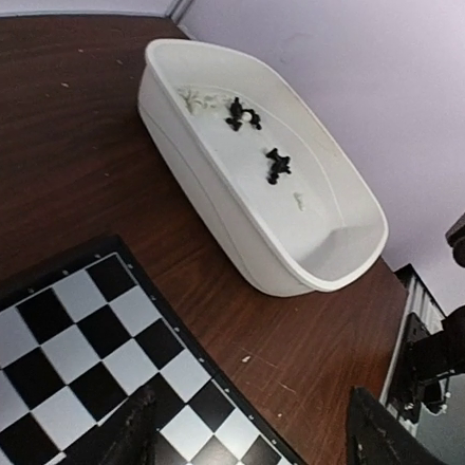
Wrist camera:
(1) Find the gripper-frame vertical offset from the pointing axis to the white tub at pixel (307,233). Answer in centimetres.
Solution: down by 12.9 centimetres
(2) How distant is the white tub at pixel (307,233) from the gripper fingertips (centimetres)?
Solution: 40.5 centimetres
